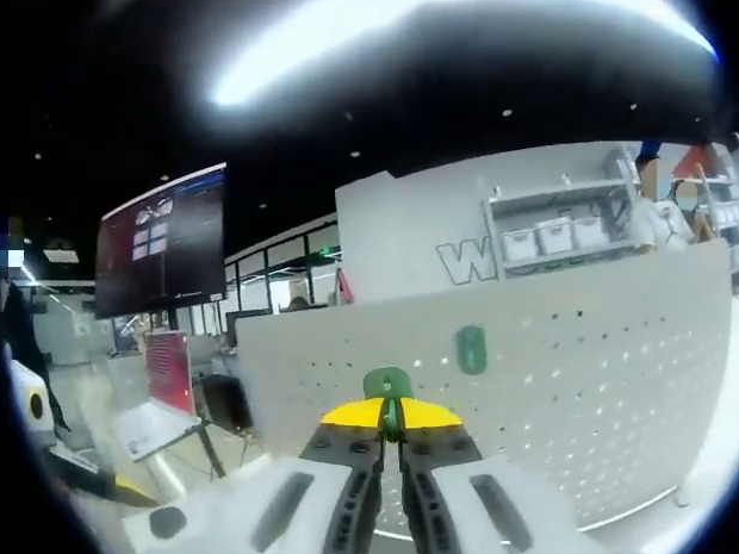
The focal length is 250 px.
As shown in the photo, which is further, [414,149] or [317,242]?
[317,242]

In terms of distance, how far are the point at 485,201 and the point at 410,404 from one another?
2.134 m

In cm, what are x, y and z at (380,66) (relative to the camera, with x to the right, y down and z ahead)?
(4.7, -155.0, 137.1)

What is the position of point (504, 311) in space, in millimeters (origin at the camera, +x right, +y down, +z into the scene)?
(114, 29, 190)

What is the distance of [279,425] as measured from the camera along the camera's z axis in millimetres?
320

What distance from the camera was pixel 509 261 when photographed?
1.789 metres

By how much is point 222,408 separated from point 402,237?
269.9cm

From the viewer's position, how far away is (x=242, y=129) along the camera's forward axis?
1.811 m

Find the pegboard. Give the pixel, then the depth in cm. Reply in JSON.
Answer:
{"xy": [588, 381], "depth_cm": 14.7}

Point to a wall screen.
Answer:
[161, 253]

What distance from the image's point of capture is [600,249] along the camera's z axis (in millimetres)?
1416

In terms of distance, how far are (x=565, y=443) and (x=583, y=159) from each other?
3.262m

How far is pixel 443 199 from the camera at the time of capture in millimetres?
2693

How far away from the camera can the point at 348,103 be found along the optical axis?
5.748ft

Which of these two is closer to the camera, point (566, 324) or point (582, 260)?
point (566, 324)

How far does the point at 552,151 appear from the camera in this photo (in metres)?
2.087

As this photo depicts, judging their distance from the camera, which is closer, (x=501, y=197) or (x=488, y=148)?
(x=501, y=197)

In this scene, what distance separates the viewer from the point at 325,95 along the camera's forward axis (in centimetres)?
164.0

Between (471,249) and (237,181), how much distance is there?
2830 millimetres
